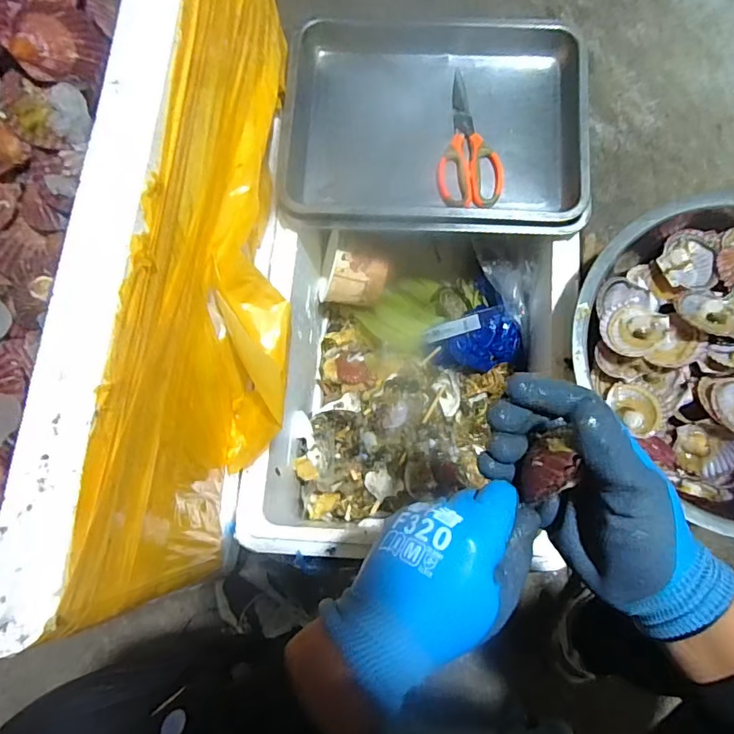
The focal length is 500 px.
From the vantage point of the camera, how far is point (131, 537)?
38.0 centimetres

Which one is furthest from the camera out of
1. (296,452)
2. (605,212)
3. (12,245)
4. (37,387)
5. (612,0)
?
(612,0)

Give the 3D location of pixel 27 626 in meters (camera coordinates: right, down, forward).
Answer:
(-0.192, 0.150, 0.300)

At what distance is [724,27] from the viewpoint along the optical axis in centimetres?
101.9

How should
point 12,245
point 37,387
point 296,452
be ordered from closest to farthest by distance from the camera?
point 37,387 < point 12,245 < point 296,452

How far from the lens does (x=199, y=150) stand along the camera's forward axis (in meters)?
0.447

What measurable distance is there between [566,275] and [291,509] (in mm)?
488

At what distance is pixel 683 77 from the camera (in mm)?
1000

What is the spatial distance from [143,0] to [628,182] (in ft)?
2.855

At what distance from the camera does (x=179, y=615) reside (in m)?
0.840

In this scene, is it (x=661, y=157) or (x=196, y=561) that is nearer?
(x=196, y=561)

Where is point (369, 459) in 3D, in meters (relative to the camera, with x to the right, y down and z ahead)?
(0.008, 0.131, 0.685)

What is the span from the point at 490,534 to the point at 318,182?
1.796 ft

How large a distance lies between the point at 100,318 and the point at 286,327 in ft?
0.620

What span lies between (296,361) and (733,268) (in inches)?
21.31

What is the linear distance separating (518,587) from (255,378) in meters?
0.318

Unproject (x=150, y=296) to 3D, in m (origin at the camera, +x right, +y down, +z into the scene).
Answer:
(-0.152, -0.048, 0.385)

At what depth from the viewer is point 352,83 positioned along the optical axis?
724 mm

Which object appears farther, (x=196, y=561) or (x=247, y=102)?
(x=247, y=102)

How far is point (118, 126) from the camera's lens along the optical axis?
1.230 ft

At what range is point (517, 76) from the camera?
0.692 meters

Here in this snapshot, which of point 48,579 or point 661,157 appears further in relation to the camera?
point 661,157

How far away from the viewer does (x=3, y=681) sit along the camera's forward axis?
85.6 centimetres
